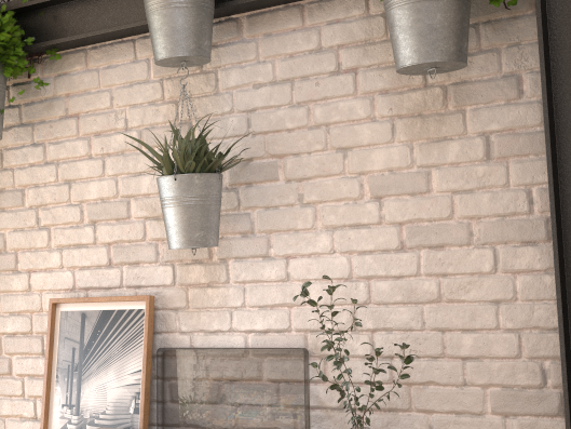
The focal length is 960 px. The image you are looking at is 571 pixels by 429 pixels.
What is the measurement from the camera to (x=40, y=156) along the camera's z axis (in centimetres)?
319

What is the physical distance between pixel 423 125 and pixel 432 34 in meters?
0.34

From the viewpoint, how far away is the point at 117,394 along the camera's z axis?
2.92 meters

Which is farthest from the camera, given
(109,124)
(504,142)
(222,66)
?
(109,124)

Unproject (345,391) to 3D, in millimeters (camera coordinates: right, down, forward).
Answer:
(166, 487, 2636)

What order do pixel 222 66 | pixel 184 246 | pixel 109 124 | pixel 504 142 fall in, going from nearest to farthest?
pixel 504 142, pixel 184 246, pixel 222 66, pixel 109 124

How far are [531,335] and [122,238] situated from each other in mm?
1309

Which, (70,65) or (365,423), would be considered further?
(70,65)

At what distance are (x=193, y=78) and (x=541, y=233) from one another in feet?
3.73

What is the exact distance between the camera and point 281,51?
273cm

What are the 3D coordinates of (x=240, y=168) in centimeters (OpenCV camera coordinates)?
(-13, -14, 280)

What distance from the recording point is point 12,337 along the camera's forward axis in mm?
3250

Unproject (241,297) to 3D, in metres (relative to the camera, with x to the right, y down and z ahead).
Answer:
(-0.13, 0.24, 2.80)

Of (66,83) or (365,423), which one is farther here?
(66,83)

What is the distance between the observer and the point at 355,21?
2.62 metres

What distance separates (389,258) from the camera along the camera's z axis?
257cm

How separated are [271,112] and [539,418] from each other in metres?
1.10

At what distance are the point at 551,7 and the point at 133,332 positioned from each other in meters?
1.53

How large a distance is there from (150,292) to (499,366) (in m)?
1.11

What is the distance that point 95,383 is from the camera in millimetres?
2966

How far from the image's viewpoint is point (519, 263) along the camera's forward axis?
7.88 ft

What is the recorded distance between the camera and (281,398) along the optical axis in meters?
2.71
